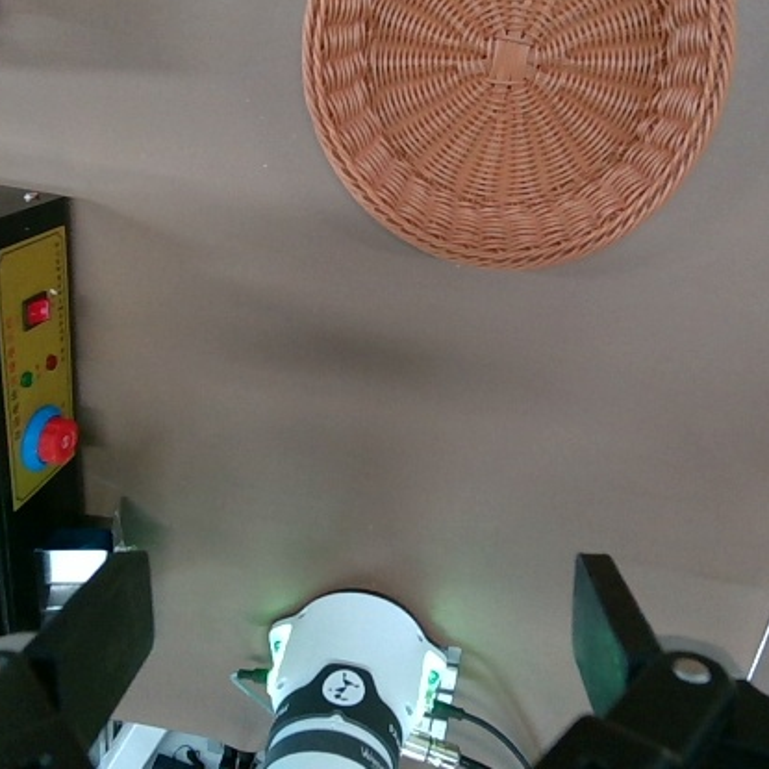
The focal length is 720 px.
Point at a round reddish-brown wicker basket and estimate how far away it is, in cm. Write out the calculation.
Location: (521, 41)
Endpoints: (304, 74), (729, 74)
Size in pixels = 729 - 304 = 425 px
Physical size ~ 29.1 cm
Distance = focal length * physical size / size in pixels = 720 * 29.1 / 425 = 49.3 cm
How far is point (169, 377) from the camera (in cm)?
67.6
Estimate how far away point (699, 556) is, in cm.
68.3
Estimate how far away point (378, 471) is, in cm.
68.8
